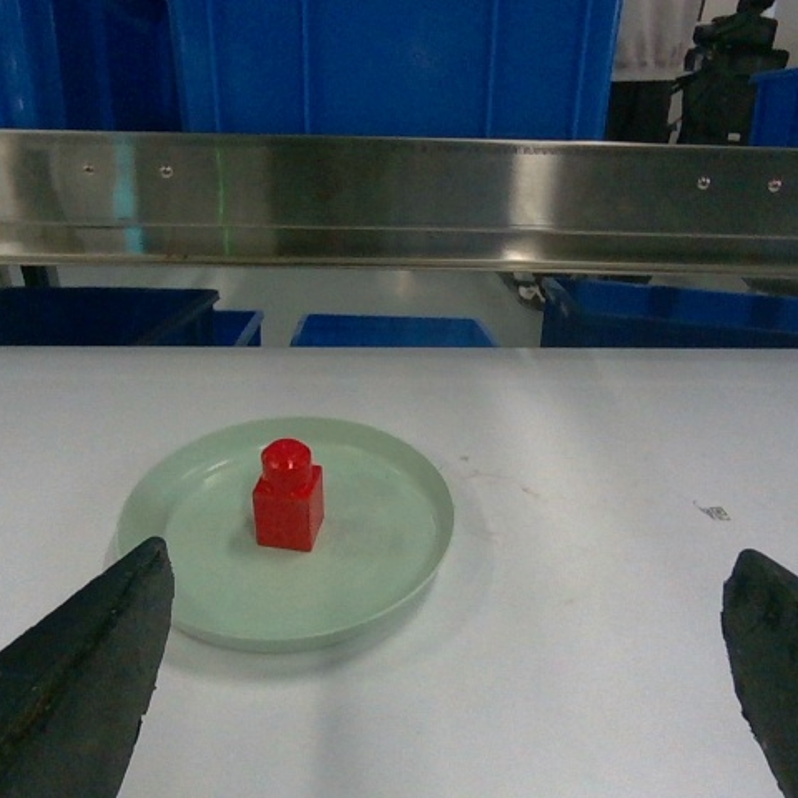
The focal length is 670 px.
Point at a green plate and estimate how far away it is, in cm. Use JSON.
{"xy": [248, 597], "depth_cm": 33.3}
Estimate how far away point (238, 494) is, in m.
0.40
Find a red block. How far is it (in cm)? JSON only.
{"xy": [288, 491], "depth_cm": 34.5}
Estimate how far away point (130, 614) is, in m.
0.08
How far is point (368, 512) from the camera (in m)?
0.39
